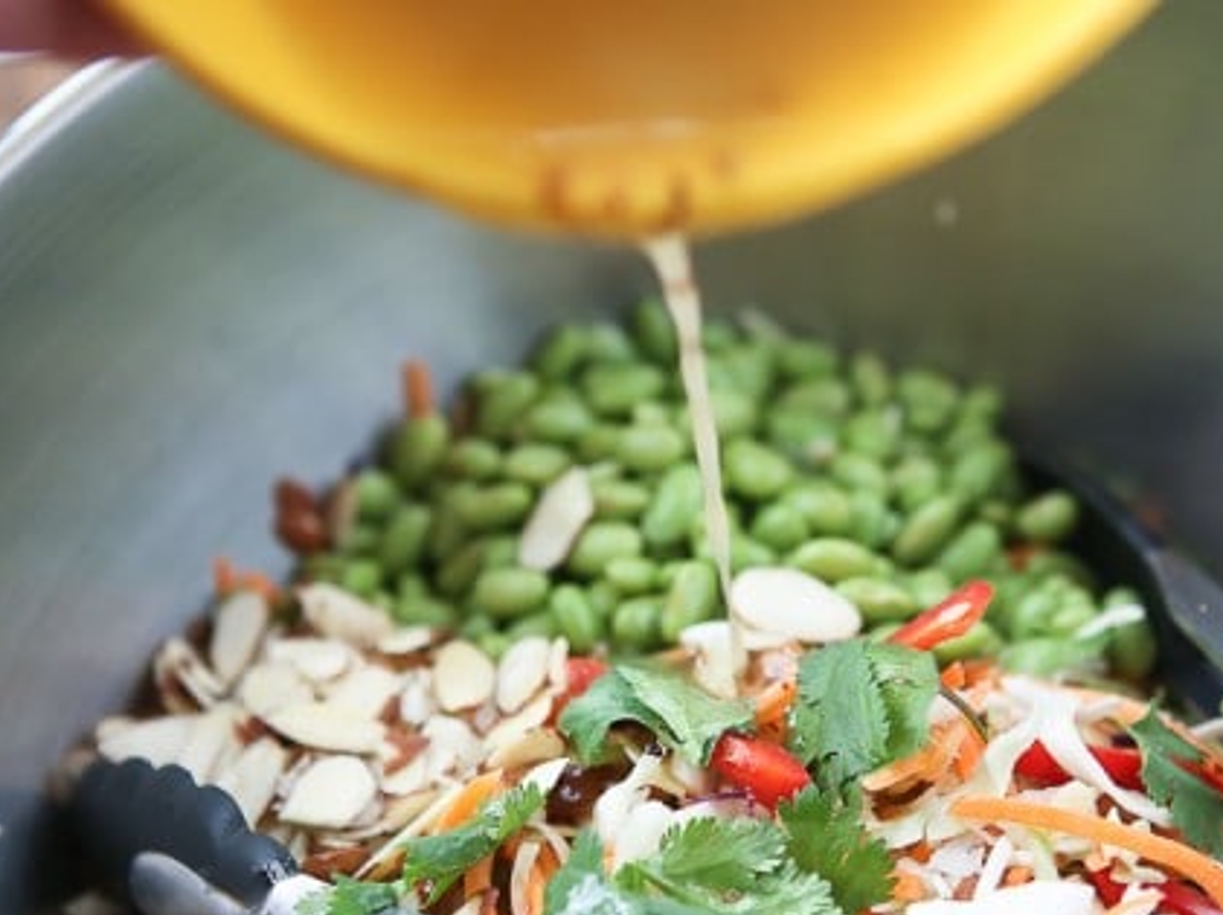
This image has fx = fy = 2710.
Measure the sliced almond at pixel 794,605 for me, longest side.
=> 2.1 cm
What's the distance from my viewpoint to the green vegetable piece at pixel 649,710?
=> 38.8 cm
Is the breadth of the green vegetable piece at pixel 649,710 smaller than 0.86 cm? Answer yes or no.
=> no
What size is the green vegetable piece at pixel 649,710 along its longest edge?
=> 2.7 cm
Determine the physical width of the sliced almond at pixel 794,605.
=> 1.1 cm
